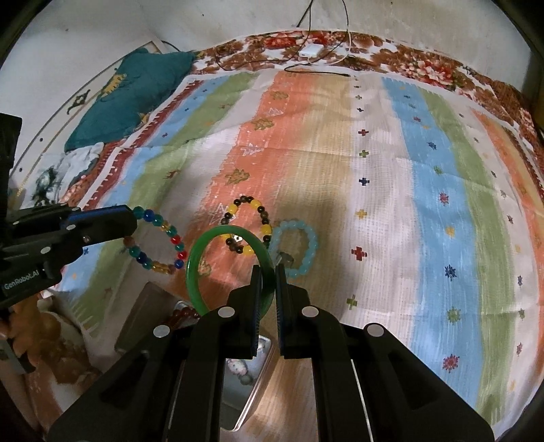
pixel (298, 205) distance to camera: 27.8 cm
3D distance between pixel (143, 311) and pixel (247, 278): 12.6 cm
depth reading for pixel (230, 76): 58.1 cm
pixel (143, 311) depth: 17.5 cm
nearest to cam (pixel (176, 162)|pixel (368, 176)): pixel (368, 176)
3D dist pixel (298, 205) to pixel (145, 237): 23.8 cm
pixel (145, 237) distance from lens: 28.6 cm
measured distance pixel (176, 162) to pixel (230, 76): 44.1 cm
